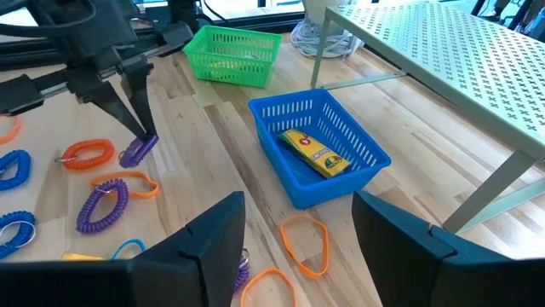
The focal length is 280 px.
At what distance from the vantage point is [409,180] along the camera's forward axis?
35.2 cm

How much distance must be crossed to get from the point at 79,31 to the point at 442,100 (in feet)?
1.756

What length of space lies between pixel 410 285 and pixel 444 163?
36.6 cm

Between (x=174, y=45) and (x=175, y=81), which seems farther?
(x=175, y=81)

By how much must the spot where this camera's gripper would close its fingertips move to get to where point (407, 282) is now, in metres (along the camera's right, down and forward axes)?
(0.022, 0.015, -0.039)

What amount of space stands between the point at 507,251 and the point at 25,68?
2.462ft

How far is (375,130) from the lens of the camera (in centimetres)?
41.9

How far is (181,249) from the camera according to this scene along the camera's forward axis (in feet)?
0.200

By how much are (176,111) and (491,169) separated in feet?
1.506

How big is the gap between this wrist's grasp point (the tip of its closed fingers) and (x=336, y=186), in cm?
18.2

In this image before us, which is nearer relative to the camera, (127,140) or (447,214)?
(447,214)

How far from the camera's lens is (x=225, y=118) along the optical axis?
414mm

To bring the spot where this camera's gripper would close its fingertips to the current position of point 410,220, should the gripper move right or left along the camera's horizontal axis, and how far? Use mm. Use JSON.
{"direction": "right", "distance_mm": 27}

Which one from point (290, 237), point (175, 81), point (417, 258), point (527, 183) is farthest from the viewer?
point (175, 81)

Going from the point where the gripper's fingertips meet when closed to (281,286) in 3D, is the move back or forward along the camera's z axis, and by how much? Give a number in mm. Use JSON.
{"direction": "forward", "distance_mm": 139}

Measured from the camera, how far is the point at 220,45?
547 mm

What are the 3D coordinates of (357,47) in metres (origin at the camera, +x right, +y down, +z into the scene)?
(0.180, -0.242, 0.630)

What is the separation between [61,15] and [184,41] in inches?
4.04

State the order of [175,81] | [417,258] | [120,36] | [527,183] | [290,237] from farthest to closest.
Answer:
[175,81]
[527,183]
[290,237]
[120,36]
[417,258]

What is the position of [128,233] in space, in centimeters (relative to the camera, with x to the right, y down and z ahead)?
(-15.0, 8.0, 27.2)

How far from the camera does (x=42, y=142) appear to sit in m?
0.351

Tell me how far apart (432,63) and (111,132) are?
40.3 cm

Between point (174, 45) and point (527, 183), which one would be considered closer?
point (174, 45)

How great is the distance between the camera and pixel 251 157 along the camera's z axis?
36.0 centimetres

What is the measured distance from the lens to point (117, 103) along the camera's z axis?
0.266 meters

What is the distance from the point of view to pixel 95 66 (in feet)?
0.825

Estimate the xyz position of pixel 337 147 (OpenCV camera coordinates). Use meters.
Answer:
(0.079, -0.008, 0.367)
